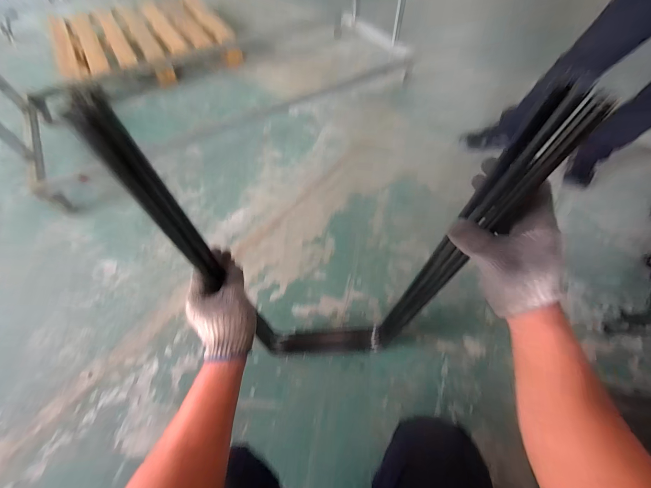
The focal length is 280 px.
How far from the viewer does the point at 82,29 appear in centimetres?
171.2

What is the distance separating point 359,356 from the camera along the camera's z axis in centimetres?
84.6

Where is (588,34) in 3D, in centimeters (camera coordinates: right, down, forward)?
(92.1, -73.3, 96.7)

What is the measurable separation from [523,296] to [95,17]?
2668 millimetres

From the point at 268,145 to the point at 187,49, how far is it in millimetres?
915

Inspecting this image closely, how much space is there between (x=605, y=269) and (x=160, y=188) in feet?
4.692

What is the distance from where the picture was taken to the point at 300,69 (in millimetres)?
1724

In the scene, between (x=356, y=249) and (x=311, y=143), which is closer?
(x=356, y=249)

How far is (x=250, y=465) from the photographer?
48.3cm

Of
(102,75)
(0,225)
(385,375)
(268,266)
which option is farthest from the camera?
(102,75)

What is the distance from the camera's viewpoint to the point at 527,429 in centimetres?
31.1

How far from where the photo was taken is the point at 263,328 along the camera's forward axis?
777mm

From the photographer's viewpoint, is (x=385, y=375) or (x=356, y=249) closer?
(x=385, y=375)

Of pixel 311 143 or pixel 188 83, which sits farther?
pixel 188 83

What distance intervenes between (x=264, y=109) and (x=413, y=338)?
135.9 centimetres

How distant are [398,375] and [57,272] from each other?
1.271 meters

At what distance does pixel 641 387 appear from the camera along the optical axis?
808mm

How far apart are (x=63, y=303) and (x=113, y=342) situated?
25.7cm

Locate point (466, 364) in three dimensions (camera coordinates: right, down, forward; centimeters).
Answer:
(43.1, 37.0, 84.5)

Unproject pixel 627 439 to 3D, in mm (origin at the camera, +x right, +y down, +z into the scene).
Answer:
(289, 188, 265)

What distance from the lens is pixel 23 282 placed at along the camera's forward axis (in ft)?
3.323

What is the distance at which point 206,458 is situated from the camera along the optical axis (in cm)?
33.1

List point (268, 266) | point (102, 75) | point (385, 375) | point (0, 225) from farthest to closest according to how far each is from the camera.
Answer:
1. point (102, 75)
2. point (0, 225)
3. point (268, 266)
4. point (385, 375)
